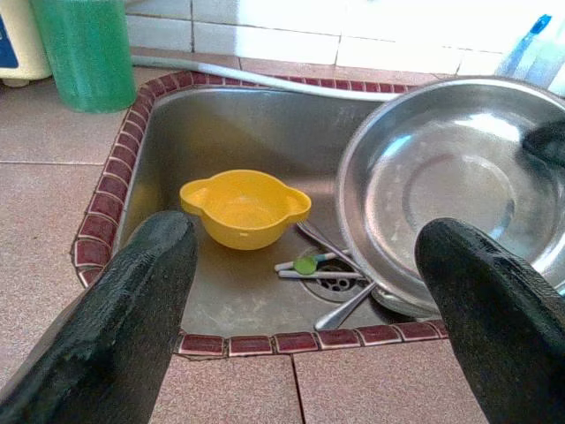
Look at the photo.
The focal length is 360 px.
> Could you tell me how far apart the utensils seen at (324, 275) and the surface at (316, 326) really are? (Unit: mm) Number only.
64
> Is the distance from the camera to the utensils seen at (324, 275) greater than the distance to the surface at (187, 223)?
yes
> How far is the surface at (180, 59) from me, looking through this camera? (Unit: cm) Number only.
38.7
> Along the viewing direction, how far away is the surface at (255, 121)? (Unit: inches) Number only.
16.8
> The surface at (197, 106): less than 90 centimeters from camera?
yes
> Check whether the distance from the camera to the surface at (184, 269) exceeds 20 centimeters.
no
